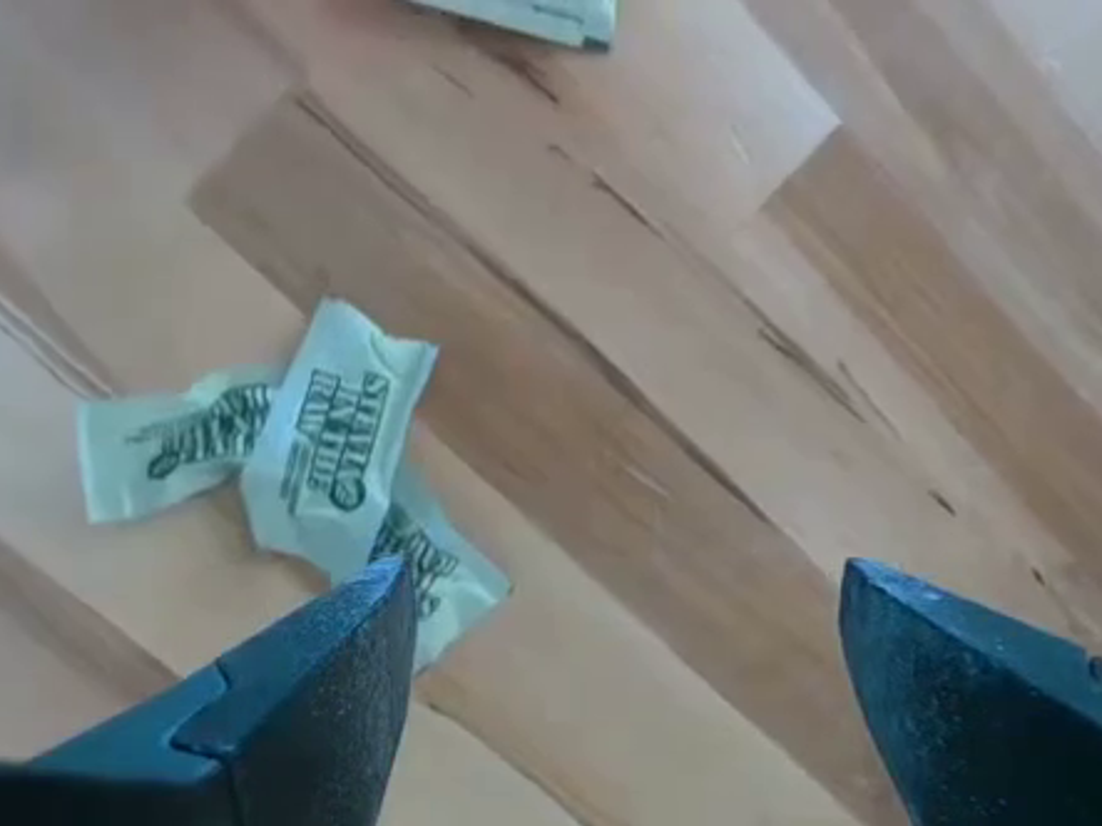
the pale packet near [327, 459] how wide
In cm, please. The real width of the pale packet near [327, 459] is roughly 3.2 cm.
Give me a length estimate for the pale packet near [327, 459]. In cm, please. The longest measurement of the pale packet near [327, 459] is around 5.7 cm.
